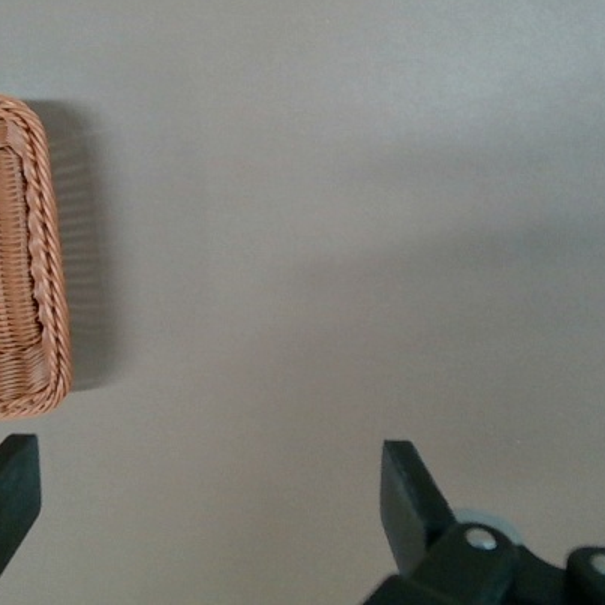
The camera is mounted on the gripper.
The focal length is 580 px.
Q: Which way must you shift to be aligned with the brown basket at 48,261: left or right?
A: left
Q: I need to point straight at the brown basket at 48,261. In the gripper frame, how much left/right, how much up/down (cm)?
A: 13.9 cm left, 3.0 cm up
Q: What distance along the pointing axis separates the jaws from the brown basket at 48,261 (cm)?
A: 27.4 cm
